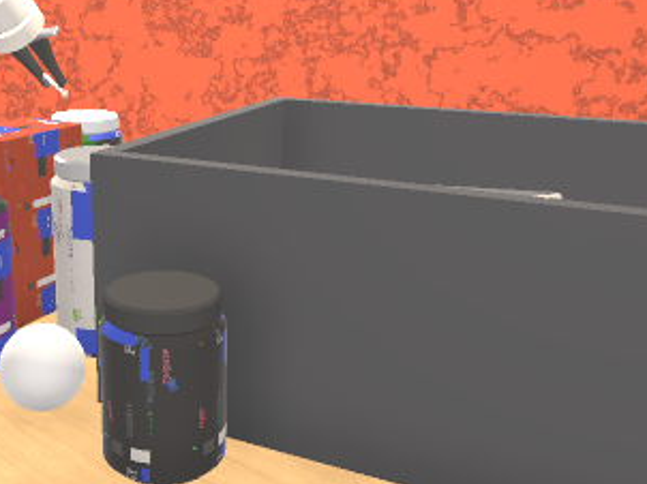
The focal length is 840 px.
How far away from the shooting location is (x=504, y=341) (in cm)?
44.5

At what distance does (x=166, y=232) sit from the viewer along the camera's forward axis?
49.7 cm

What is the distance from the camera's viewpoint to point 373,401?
1.573 ft

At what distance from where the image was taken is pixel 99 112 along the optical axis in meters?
0.815

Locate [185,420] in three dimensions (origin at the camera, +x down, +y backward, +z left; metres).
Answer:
(0.097, -0.452, 0.075)

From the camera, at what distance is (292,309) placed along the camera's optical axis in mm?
481

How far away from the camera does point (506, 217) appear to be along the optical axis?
16.83 inches

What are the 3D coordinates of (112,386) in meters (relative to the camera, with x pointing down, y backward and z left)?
(0.079, -0.450, 0.115)

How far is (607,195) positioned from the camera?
69.0 centimetres

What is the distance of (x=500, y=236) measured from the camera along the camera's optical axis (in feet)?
1.414

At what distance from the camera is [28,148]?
0.631 m

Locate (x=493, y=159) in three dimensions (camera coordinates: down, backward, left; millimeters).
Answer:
(-68, -710, -136)
